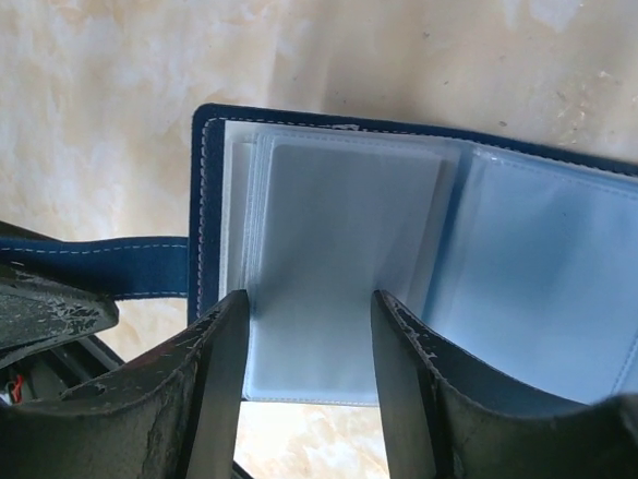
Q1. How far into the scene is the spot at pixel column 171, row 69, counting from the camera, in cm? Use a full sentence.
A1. Measured from the camera, the spot at pixel column 171, row 69 is 20.8 cm away.

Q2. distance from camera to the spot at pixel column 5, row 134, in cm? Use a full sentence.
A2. The spot at pixel column 5, row 134 appears at a camera distance of 31.0 cm.

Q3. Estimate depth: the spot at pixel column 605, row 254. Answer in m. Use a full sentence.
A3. The z-distance from the camera to the spot at pixel column 605, row 254 is 0.127 m.

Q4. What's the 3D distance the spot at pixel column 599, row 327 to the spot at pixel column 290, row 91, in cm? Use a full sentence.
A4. The distance from the spot at pixel column 599, row 327 to the spot at pixel column 290, row 91 is 12.8 cm.

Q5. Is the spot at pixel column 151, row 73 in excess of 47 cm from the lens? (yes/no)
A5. No

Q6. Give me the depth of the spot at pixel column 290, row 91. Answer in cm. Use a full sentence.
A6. The range from the camera to the spot at pixel column 290, row 91 is 17.6 cm.

